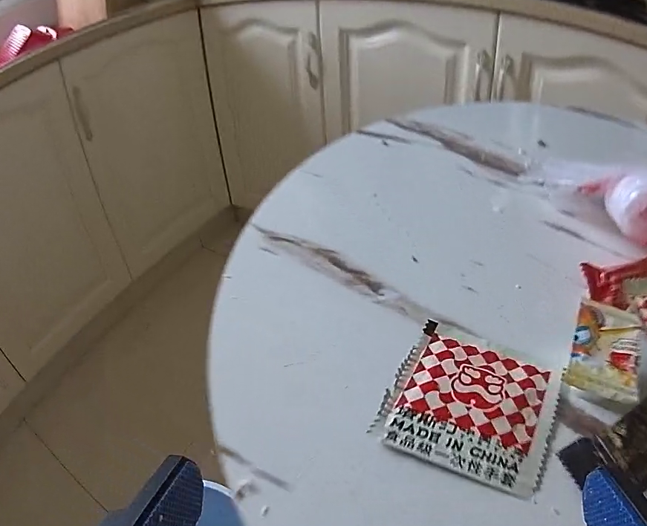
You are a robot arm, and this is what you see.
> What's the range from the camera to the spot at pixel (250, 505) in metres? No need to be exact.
approx. 0.18 m
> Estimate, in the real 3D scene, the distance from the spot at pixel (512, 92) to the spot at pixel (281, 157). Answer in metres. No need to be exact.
approx. 0.71 m
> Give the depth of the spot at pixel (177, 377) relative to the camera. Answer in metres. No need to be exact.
approx. 1.14 m
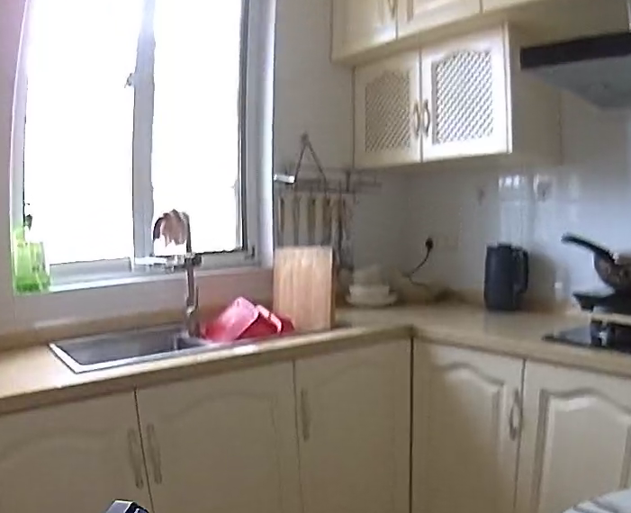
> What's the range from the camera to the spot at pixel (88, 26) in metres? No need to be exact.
approx. 1.99 m
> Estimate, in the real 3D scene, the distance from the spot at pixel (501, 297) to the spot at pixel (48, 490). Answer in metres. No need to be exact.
approx. 1.71 m
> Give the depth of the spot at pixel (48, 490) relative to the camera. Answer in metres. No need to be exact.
approx. 1.22 m
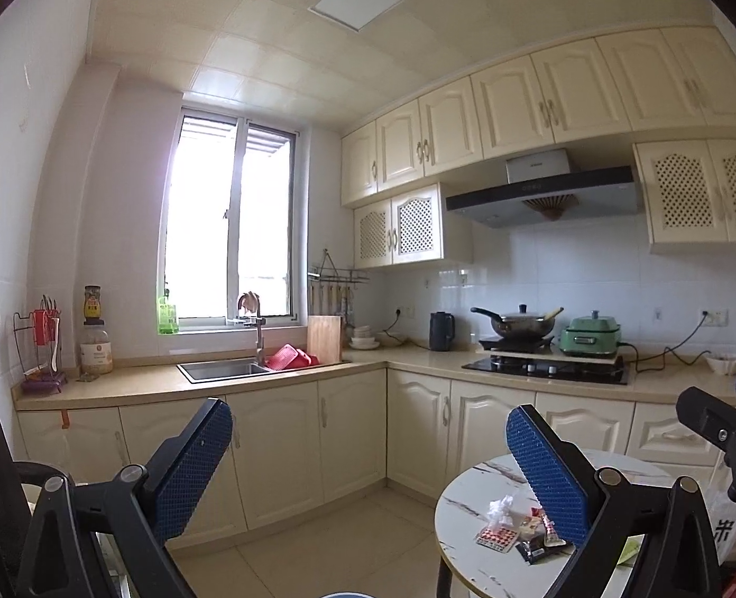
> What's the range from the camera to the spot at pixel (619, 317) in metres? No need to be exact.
approx. 1.35 m
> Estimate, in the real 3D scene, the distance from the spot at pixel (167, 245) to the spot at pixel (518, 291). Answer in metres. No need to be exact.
approx. 2.05 m
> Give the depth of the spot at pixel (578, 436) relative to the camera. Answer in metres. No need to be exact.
approx. 1.00 m
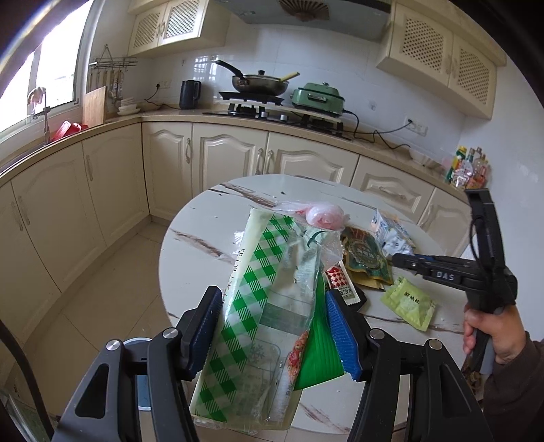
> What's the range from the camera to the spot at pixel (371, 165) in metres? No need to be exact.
approx. 0.86 m
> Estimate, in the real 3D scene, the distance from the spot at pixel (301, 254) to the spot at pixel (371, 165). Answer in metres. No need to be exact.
approx. 0.91 m
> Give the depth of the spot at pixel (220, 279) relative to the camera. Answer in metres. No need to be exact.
approx. 0.30 m
